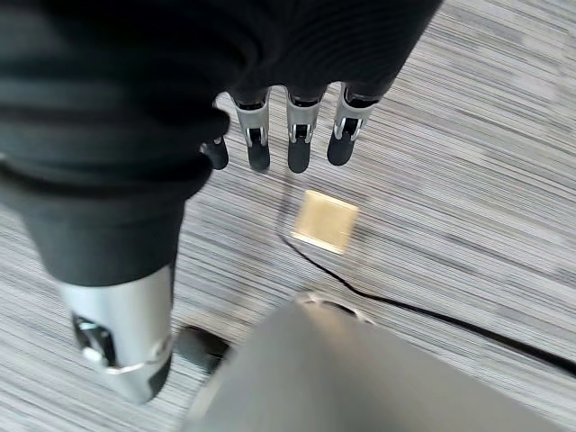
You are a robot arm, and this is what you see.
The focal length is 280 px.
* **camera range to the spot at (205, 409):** 0.147 m
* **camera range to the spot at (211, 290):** 0.553 m
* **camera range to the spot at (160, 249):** 0.061 m
